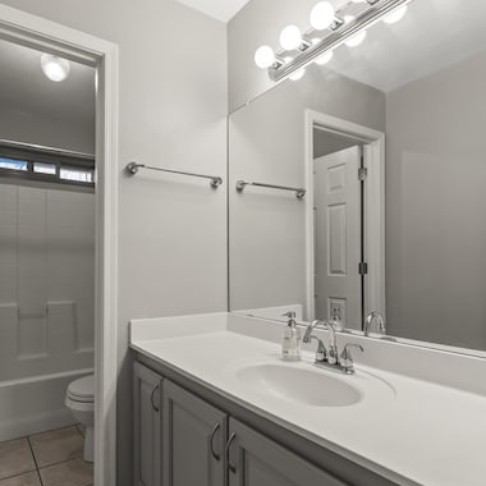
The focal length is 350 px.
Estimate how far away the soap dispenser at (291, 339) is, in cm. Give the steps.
Edges: (289, 311), (291, 361)
True size: about 19.3 cm
Apparent size = sqrt((291 - 289)^2 + (361 - 311)^2) = 50 px
Distance from the camera = focal length * true size / apparent size = 350 * 19.3 / 50 = 135.1 cm
